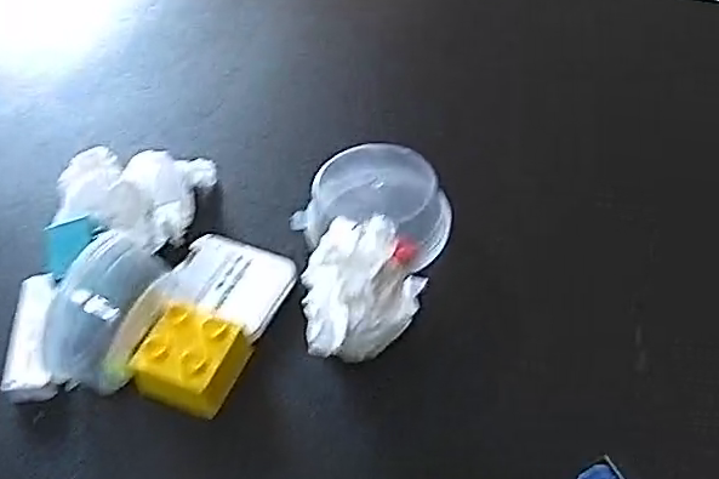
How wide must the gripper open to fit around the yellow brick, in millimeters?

35

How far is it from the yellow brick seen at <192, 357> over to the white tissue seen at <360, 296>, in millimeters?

62

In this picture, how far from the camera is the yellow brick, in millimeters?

258

